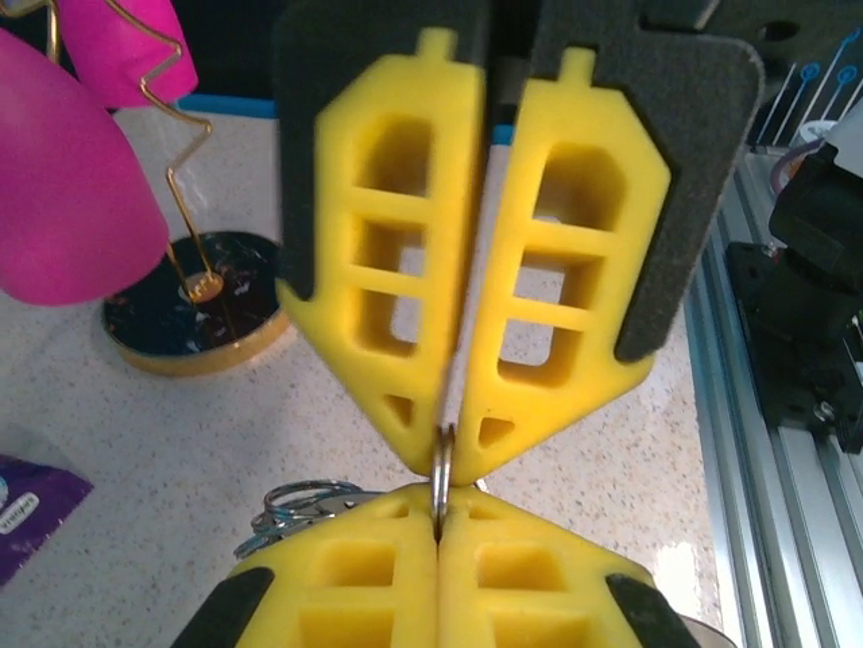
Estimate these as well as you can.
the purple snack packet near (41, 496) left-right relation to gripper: left
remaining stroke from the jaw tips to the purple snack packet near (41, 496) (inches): 6
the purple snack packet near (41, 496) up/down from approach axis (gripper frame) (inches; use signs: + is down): 6
